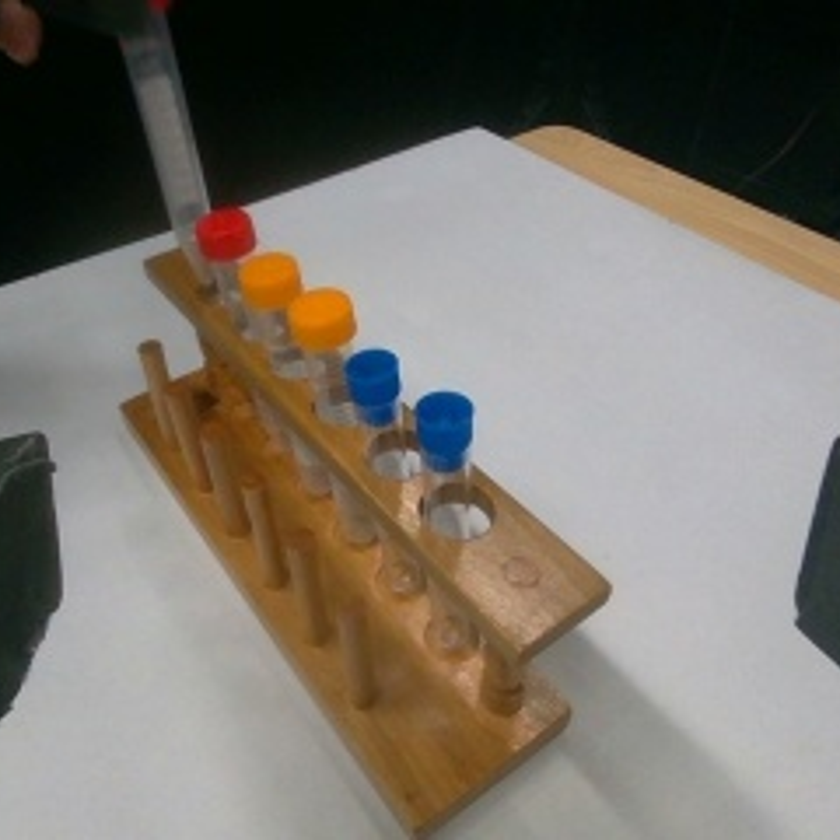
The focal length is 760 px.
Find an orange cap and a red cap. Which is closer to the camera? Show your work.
Orange cap: at (320, 313), depth ≈ 23.7 cm
Red cap: at (222, 229), depth ≈ 26.6 cm
Depths: 23.7 < 26.6
Closer to the camera: orange cap
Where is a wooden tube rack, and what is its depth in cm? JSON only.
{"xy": [446, 715], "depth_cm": 25.5}
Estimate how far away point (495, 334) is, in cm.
43.0
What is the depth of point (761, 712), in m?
0.265
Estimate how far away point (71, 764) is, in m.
0.263
